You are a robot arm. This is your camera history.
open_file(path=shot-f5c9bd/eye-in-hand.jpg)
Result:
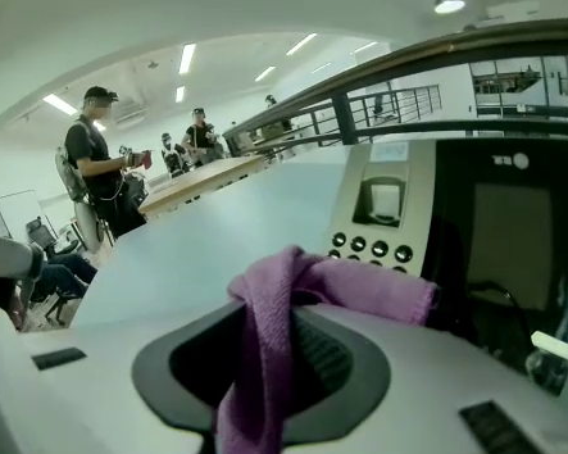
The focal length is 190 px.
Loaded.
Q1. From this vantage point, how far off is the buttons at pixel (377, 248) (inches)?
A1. approximately 4.2 inches

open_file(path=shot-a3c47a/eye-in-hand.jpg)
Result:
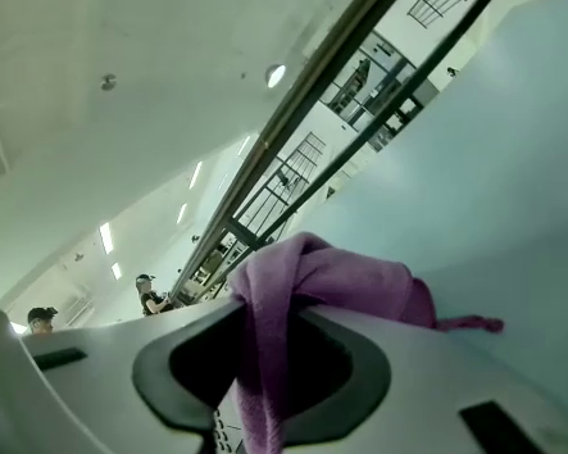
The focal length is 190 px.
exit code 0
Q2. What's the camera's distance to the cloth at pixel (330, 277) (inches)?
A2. approximately 4.1 inches

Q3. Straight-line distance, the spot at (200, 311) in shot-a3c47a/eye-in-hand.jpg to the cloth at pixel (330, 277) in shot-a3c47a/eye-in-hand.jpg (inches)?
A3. approximately 2.7 inches

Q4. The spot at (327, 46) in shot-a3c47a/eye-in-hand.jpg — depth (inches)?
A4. approximately 13.6 inches

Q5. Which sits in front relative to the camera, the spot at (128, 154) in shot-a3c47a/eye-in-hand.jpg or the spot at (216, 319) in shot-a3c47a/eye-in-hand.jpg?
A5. the spot at (216, 319) in shot-a3c47a/eye-in-hand.jpg

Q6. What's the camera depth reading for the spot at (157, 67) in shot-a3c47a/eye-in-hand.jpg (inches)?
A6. approximately 72.1 inches

